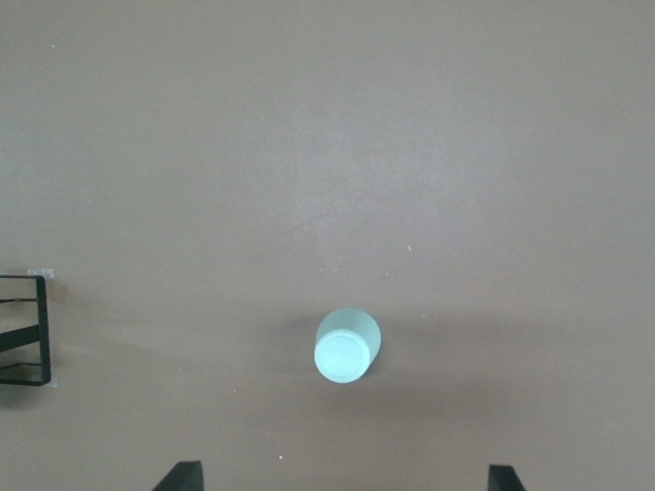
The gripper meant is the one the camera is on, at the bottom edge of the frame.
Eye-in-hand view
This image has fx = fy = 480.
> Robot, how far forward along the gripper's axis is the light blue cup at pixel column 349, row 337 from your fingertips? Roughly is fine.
Roughly 0.32 m
